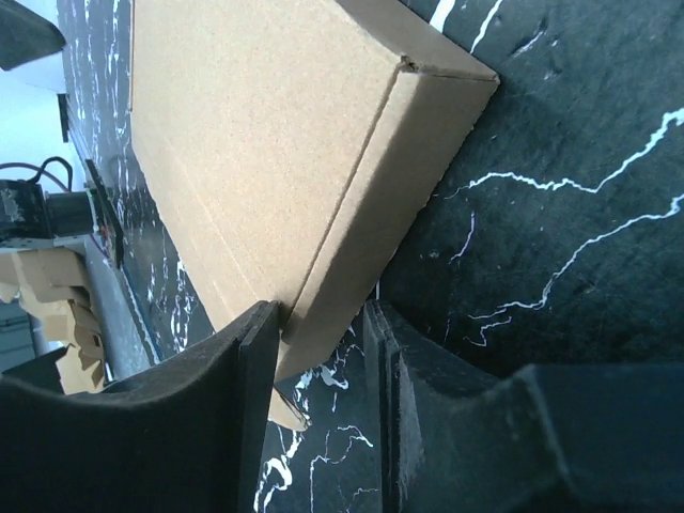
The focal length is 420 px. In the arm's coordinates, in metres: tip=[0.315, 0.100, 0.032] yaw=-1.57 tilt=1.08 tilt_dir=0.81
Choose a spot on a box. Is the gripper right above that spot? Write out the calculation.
Box: pixel (300, 127)
Going straight down, the gripper lands at: (319, 307)
Gap right in the image ≈ 0.013 m, after correcting for the viewing angle (in raw pixels, the point is left of the landing spot)
Gap up in the image ≈ 0.059 m
Image right, in the arm's axes = (cos(yaw), sin(yaw)) = (cos(-1.57), sin(-1.57)) = (0.001, -1.000)
Image up, in the arm's axes = (-sin(yaw), cos(yaw)) = (1.000, 0.001)
Move = gap right × image right + gap up × image up = 0.013 × (0.001, -1.000) + 0.059 × (1.000, 0.001) = (0.059, -0.013) m
Target = tip + move = (0.315, 0.100) + (0.059, -0.013) = (0.374, 0.087) m
Distance to move = √(0.059² + (-0.013)²) = 0.060 m
Lined up (within 0.02 m)? 0.060 ≥ 0.02, so no
